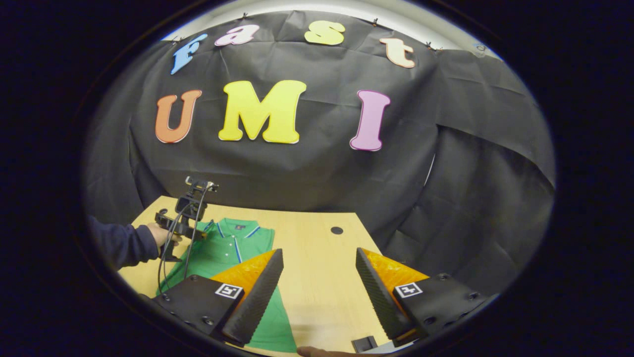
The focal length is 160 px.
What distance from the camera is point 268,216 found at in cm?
70.4

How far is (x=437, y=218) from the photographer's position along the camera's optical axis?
67.7cm

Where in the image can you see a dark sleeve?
(119, 245)

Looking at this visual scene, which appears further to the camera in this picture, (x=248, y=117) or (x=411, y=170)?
(x=411, y=170)

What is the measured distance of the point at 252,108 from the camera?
0.58m

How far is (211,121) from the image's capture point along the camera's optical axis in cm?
55.4

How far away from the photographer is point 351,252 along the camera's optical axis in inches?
20.97

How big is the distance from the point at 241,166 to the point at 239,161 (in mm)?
27

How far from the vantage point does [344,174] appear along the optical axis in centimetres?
74.3

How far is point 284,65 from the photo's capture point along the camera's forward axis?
1.713 ft

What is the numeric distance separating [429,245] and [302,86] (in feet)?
3.76

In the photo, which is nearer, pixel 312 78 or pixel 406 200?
pixel 312 78

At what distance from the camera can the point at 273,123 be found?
61.6 cm

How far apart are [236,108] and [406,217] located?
3.799 feet

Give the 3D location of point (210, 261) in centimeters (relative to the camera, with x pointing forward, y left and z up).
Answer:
(36.8, 35.2, -29.1)

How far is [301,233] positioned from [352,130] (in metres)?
0.56

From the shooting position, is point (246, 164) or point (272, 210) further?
point (272, 210)

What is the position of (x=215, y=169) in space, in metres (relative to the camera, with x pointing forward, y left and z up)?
(0.634, 0.488, 0.069)
